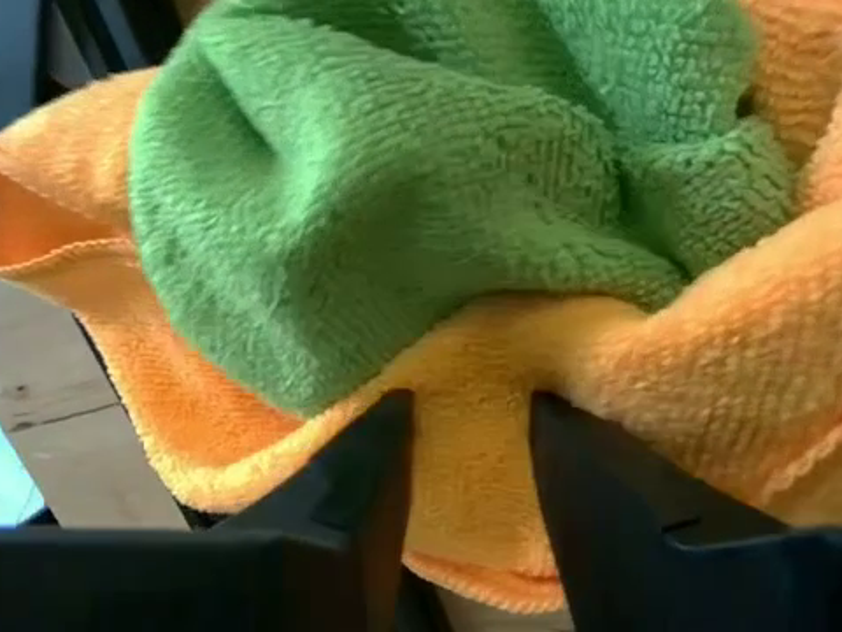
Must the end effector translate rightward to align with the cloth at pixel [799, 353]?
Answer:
yes
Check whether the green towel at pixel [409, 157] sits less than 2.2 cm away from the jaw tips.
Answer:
no
